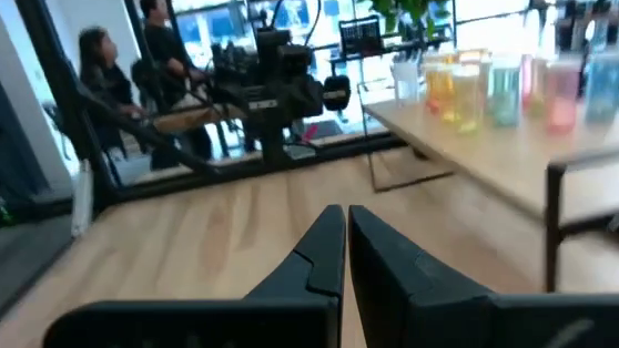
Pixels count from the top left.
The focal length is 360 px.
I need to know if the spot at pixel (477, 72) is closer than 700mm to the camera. Yes.
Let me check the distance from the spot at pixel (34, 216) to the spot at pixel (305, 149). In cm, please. Just about 56.1cm.
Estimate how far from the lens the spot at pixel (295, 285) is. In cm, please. The spot at pixel (295, 285) sits about 6.2cm away.
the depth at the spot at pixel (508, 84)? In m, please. The depth is 0.346m.
